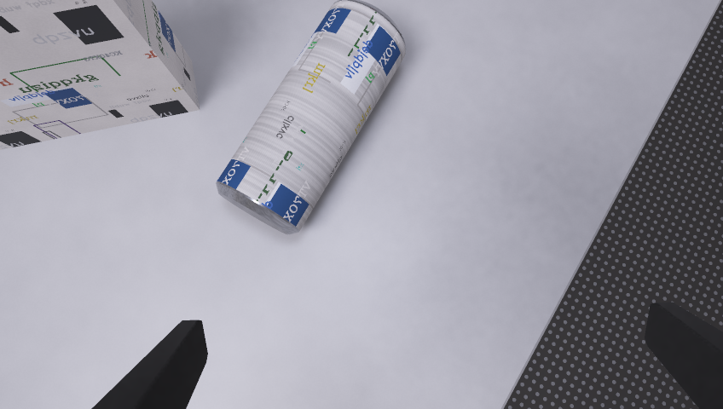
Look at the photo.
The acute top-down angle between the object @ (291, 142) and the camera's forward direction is 25°.
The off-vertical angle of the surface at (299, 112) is 87°.
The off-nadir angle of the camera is 12°.
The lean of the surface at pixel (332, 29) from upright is 64°.
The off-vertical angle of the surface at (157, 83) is 0°.
